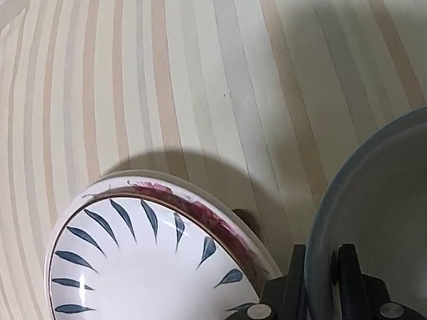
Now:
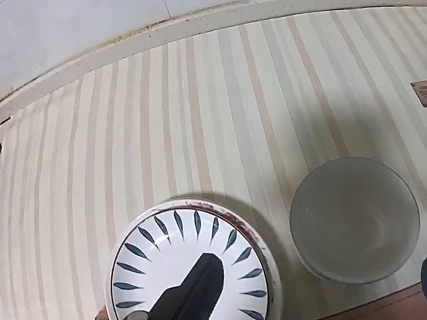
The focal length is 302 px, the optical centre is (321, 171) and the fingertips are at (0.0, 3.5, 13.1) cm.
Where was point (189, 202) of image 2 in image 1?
[134, 181]
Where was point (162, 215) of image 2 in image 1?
[96, 206]
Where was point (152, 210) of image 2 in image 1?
[82, 198]
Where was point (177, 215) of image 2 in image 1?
[118, 206]
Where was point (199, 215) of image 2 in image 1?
[151, 205]
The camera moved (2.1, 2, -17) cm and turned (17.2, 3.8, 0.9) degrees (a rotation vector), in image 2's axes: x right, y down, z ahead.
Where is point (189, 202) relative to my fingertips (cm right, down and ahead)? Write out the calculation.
In image 1: (134, 181)
Lens distortion: too large to triangulate
Depth by eye ~ 31.1 cm
Right of the camera ~ -14.5 cm
Down from the camera ~ 3.4 cm
From the fingertips = (right, down, depth) - fingertips = (-14.5, 3.4, 31.1) - (0.0, 3.5, 13.1) = (-14.5, -0.1, 18.0) cm
Between the fingers? no
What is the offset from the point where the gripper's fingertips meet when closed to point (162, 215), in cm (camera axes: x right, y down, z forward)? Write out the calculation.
In image 1: (96, 206)
Lens distortion: too large to triangulate
Depth by eye ~ 30.4 cm
Right of the camera ~ -18.0 cm
Down from the camera ~ 4.9 cm
From the fingertips = (right, down, depth) - fingertips = (-18.0, 4.9, 30.4) - (0.0, 3.5, 13.1) = (-18.0, 1.4, 17.3) cm
Between the fingers? no
